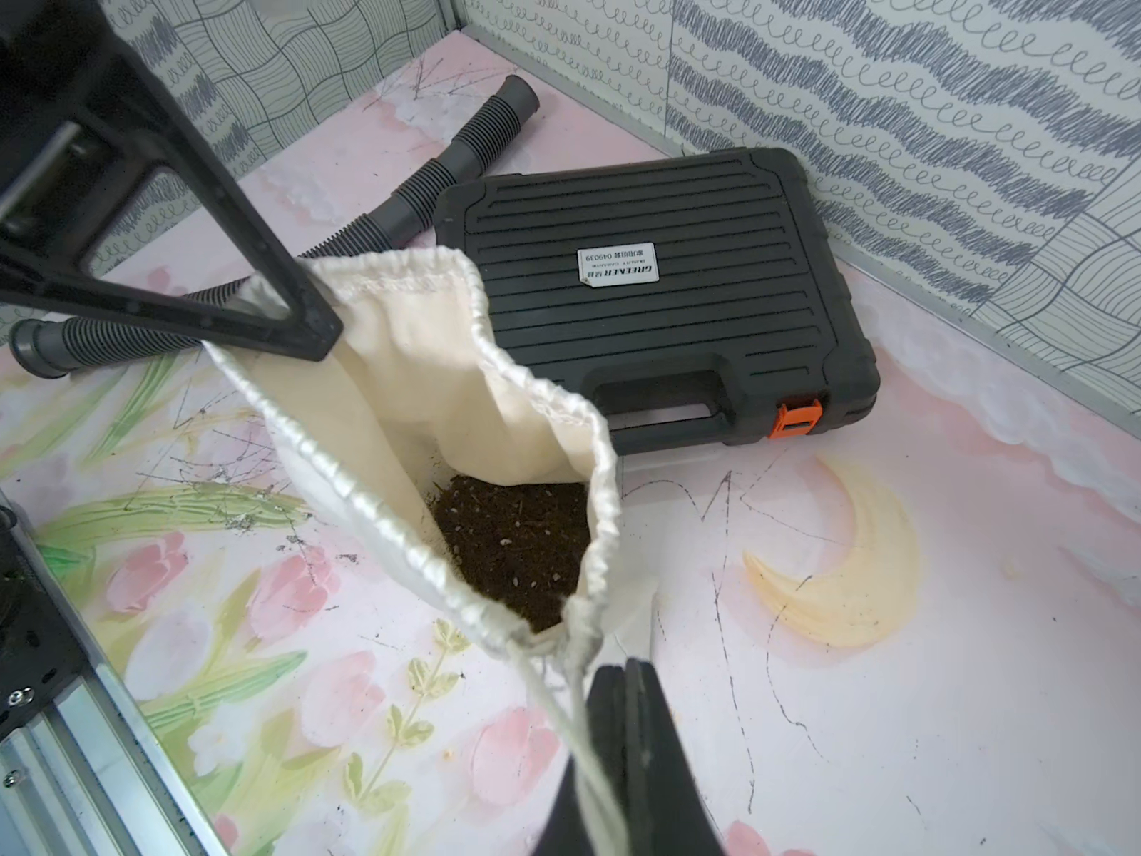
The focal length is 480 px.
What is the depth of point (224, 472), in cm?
44.1
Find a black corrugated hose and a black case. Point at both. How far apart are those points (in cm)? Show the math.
Black corrugated hose: at (53, 346), depth ≈ 44.7 cm
Black case: at (742, 337), depth ≈ 40.1 cm
Gap across the image ≈ 63.4 cm
Depth gap = 44.7 - 40.1 = 4.6 cm
Distance = √(gap across the image² + depth gap²) = √(63.4² + 4.6²) = 63.6 cm
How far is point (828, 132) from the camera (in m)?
0.479
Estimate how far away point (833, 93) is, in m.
0.451
